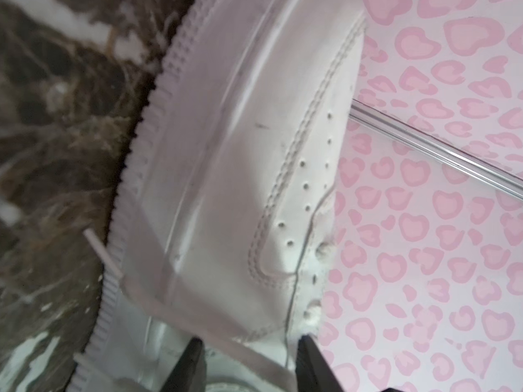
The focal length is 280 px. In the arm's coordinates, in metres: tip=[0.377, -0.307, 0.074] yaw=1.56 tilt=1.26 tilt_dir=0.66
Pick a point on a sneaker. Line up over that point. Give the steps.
Sneaker: pixel (220, 232)
Spot straight below the gripper: (226, 340)
Gap right in the image: about 0.028 m, after correcting for the viewing angle (in raw pixels, the point is left of the landing spot)
Gap up in the image: about 0.015 m
Image right, in the arm's axes = (cos(yaw), sin(yaw)) = (cos(1.56), sin(1.56)) = (0.011, 1.000)
Image up, in the arm's axes = (-sin(yaw), cos(yaw)) = (-1.000, 0.011)
Move = gap right * image right + gap up * image up = 0.028 * (0.011, 1.000) + 0.015 * (-1.000, 0.011) = (-0.015, 0.028) m
New position = tip + move = (0.377, -0.307) + (-0.015, 0.028) = (0.362, -0.279) m
Length of the move = sqrt((-0.015)^2 + 0.028^2) = 0.032 m
Lined up already (within 0.02 m)? 0.032 >= 0.02, so no
